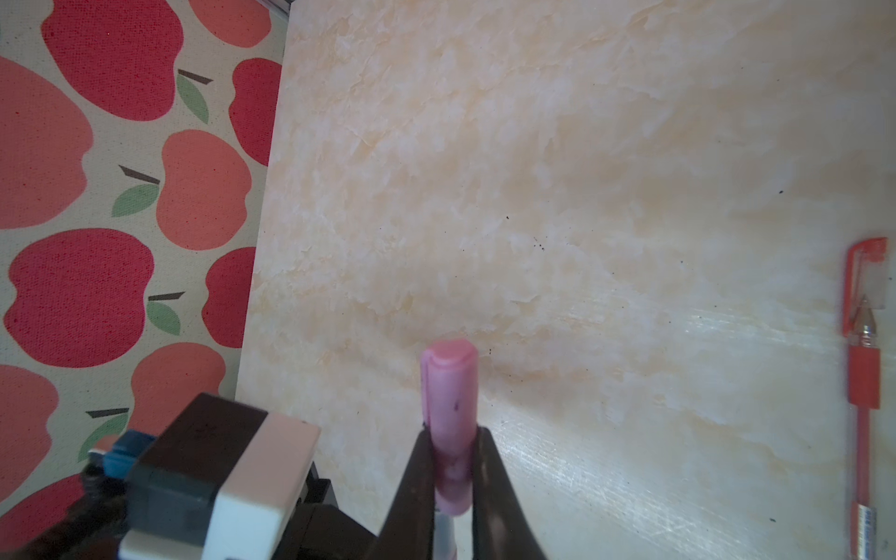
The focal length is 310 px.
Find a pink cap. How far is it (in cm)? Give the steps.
Position in the image: (449, 360)
Edge pixels: (429, 427), (476, 427)
Apparent size = 476 - 429 = 47 px
Real size ≈ 1.3 cm
Depth = focal length × real size / apparent size = 310 × 1.3 / 47 = 8.6 cm
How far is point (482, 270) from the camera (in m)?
0.304
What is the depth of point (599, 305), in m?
0.245
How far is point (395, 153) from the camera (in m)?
0.383
